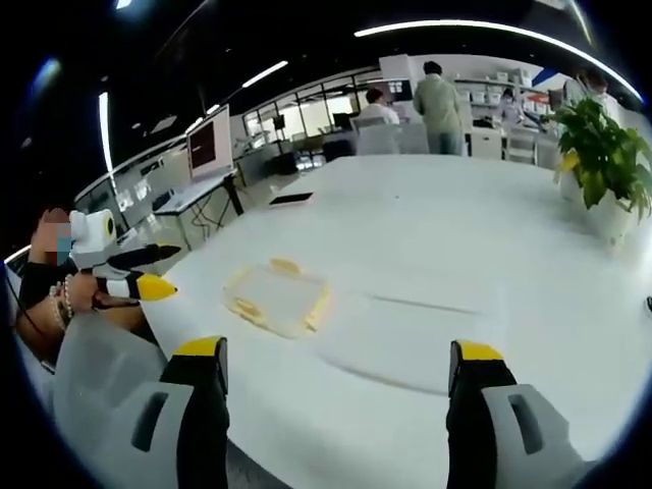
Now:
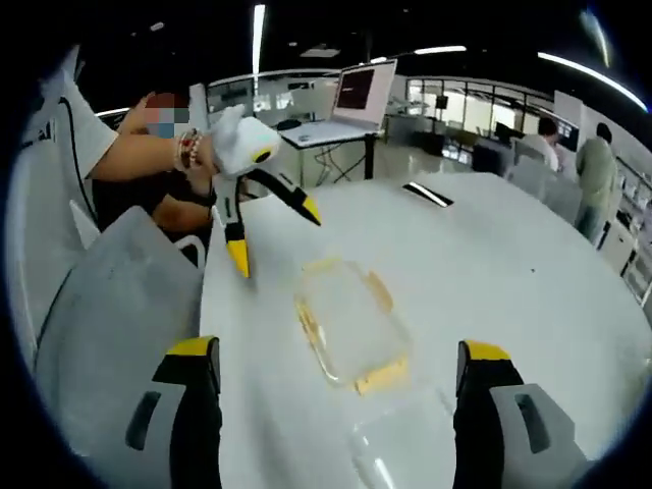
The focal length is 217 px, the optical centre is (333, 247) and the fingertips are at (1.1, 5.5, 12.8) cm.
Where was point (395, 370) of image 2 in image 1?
[325, 300]
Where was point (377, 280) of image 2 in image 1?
[279, 260]
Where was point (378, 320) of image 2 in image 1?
[295, 284]
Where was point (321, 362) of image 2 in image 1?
[275, 332]
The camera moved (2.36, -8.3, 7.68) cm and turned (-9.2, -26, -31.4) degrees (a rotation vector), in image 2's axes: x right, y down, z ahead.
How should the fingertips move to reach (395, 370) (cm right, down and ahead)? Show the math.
Same point in image 1: (325, 300)
Lens distortion: too large to triangulate
Depth by eye ≈ 20.2 cm
Right of the camera ≈ 6.7 cm
Down from the camera ≈ 13.4 cm
Offset = (right, down, depth) - fingertips = (6.7, 13.4, 20.2) - (1.1, 5.5, 12.8) = (5.6, 7.9, 7.4) cm
Between the fingers? no
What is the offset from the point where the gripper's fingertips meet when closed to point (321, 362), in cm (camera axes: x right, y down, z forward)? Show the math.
Same point in image 1: (275, 332)
Lens distortion: too large to triangulate
Depth by eye ≈ 21.3 cm
Right of the camera ≈ -1.3 cm
Down from the camera ≈ 12.5 cm
Offset = (right, down, depth) - fingertips = (-1.3, 12.5, 21.3) - (1.1, 5.5, 12.8) = (-2.4, 7.0, 8.5) cm
Between the fingers? no
